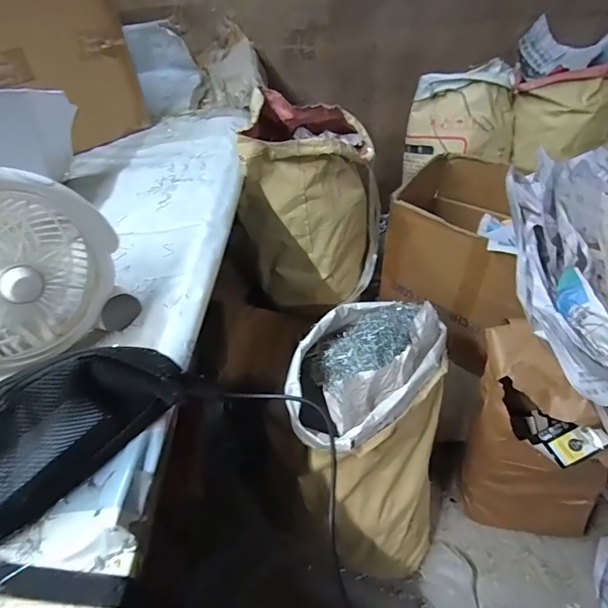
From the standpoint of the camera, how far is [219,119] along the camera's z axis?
40.34 inches

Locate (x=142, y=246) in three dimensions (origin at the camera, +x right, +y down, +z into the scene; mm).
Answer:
(-273, -97, 693)

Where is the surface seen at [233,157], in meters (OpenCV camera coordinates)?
(-0.154, -0.319, 0.892)

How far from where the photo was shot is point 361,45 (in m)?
1.281

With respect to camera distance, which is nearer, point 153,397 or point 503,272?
point 153,397

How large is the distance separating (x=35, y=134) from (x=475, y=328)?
1.028 m

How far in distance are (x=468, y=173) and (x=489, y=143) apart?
0.180m

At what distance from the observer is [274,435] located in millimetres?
827

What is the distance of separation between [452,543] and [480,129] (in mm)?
1142

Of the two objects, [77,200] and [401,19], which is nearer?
[77,200]

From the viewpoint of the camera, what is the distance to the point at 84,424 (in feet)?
1.302

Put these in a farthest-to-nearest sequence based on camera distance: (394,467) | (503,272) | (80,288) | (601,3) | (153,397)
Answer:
1. (601,3)
2. (503,272)
3. (394,467)
4. (80,288)
5. (153,397)

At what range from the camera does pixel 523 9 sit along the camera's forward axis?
1205 mm

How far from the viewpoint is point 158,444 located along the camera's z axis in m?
0.434

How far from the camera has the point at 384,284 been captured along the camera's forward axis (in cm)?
123.3

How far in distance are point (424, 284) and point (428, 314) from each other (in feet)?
1.011

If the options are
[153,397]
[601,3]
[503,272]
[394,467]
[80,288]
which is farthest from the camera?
[601,3]

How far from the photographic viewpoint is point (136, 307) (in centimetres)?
58.6

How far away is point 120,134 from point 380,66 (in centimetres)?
84.2

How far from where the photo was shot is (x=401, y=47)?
50.81 inches

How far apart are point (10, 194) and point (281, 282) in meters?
0.732

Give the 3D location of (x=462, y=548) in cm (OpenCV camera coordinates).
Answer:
(38.8, 60.0, 100.6)

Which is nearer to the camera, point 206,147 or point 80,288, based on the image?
point 80,288
